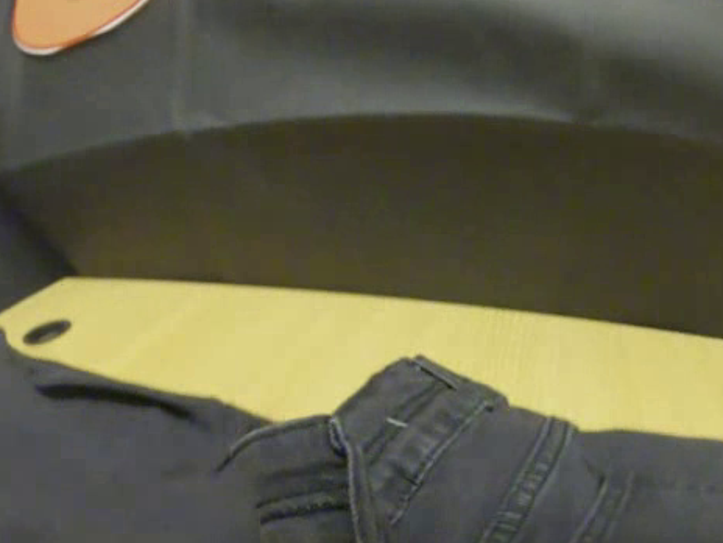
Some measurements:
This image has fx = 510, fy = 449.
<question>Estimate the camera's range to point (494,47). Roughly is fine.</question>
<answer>32 centimeters.</answer>
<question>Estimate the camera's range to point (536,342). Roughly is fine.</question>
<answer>38 centimeters.</answer>
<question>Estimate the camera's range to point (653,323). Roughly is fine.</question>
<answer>39 centimeters.</answer>
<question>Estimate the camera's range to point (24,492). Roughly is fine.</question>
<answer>21 centimeters.</answer>
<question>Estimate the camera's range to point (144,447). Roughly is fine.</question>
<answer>25 centimeters.</answer>
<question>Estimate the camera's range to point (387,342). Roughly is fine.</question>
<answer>39 centimeters.</answer>
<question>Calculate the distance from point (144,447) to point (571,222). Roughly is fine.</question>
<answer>35 centimeters.</answer>
